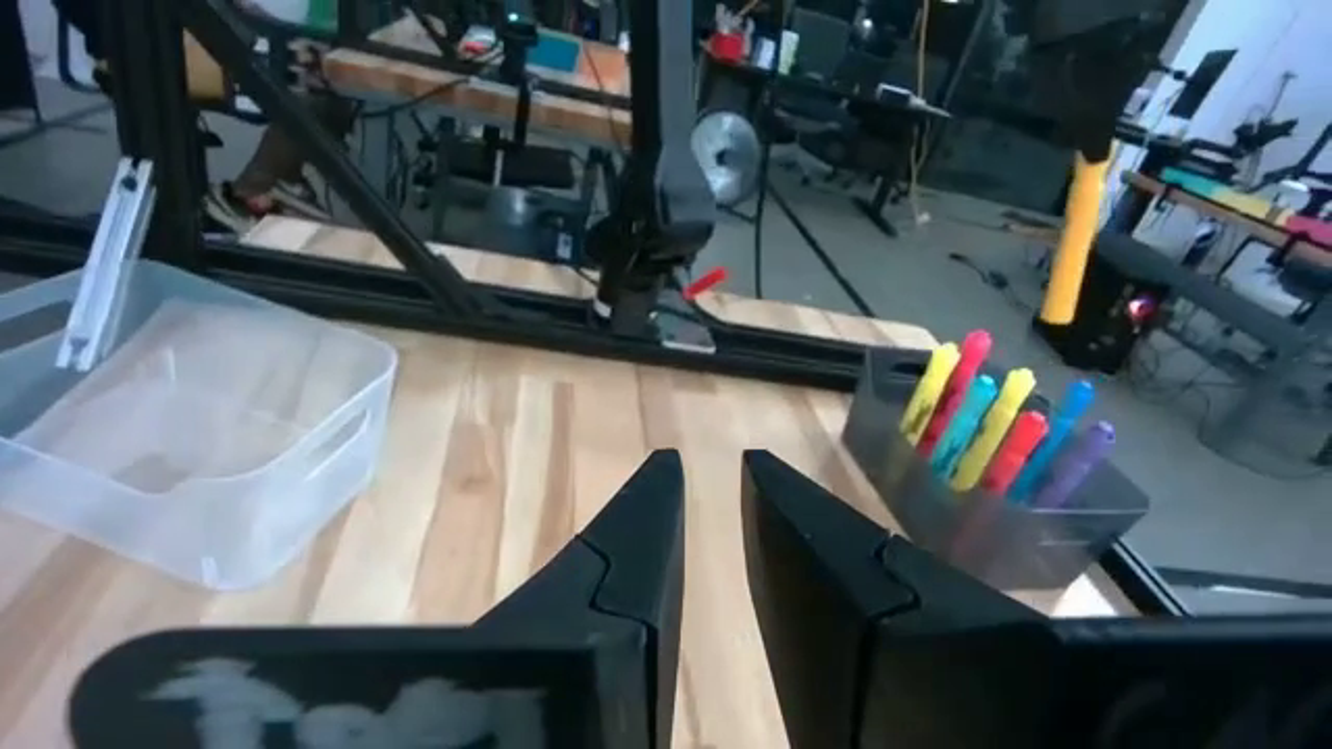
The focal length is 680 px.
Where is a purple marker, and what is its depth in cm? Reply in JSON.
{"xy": [1089, 450], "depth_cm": 43.9}
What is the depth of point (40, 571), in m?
0.315
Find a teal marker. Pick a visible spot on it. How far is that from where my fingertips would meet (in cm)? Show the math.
Where the fingertips would meet: at (727, 485), depth ≈ 10.9 cm
Teal marker: at (983, 392), depth ≈ 45.0 cm
Forward = object depth − fingertip depth = 45.0 − 10.9 = 34.1 cm
Right of the fingertips ≈ 20.4 cm
Down from the fingertips ≈ -0.3 cm
Distance = √(forward² + right² + down²) = √(34.1² + 20.4² + (-0.3)²) = 39.7 cm
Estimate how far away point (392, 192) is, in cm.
151.2
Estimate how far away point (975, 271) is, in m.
4.119
